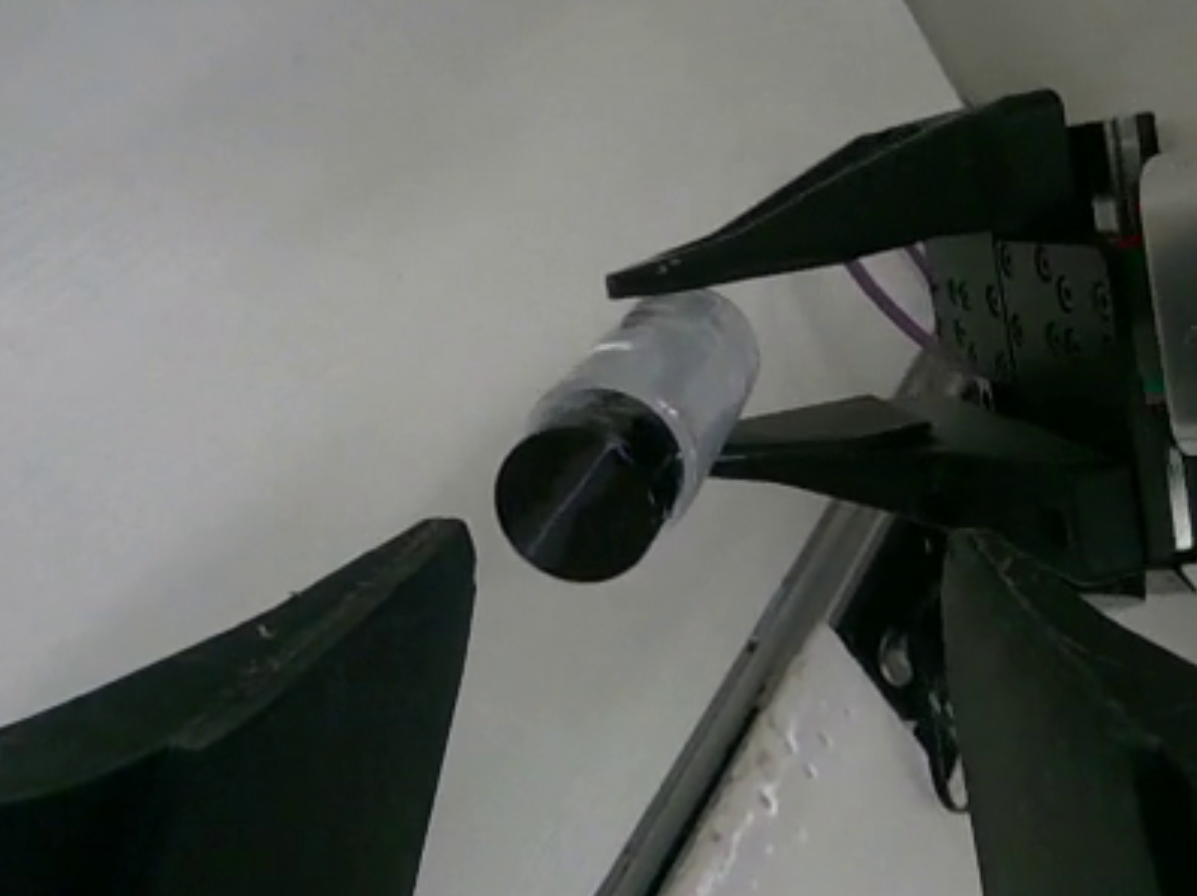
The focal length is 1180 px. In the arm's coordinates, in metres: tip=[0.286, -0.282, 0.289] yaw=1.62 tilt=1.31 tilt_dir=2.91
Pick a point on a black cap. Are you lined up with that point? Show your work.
Black cap: pixel (592, 484)
Going straight down, the gripper lands at: (34, 668)
Gap right in the image ≈ 0.023 m
Gap up in the image ≈ 0.021 m
Image right, in the arm's axes = (cos(yaw), sin(yaw)) = (cos(1.62), sin(1.62)) = (-0.049, 0.999)
Image up, in the arm's axes = (-sin(yaw), cos(yaw)) = (-0.999, -0.049)
Move = gap right · image right + gap up · image up = 0.023 · (-0.049, 0.999) + 0.021 · (-0.999, -0.049) = (-0.022, 0.022) m
Target = tip + move = (0.286, -0.282) + (-0.022, 0.022) = (0.264, -0.260) m
Distance to move = √((-0.022)² + 0.022²) = 0.031 m
Lined up (within 0.02 m)? 0.031 ≥ 0.02, so no
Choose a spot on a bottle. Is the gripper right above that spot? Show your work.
Bottle: pixel (625, 435)
Going straight down, the gripper lands at: (34, 668)
Gap right in the image ≈ 0.026 m
Gap up in the image ≈ 0.030 m
Image right, in the arm's axes = (cos(yaw), sin(yaw)) = (cos(1.62), sin(1.62)) = (-0.049, 0.999)
Image up, in the arm's axes = (-sin(yaw), cos(yaw)) = (-0.999, -0.049)
Move = gap right · image right + gap up · image up = 0.026 · (-0.049, 0.999) + 0.030 · (-0.999, -0.049) = (-0.031, 0.025) m
Target = tip + move = (0.286, -0.282) + (-0.031, 0.025) = (0.255, -0.257) m
Distance to move = √((-0.031)² + 0.025²) = 0.040 m
Lined up (within 0.02 m)? 0.040 ≥ 0.02, so no
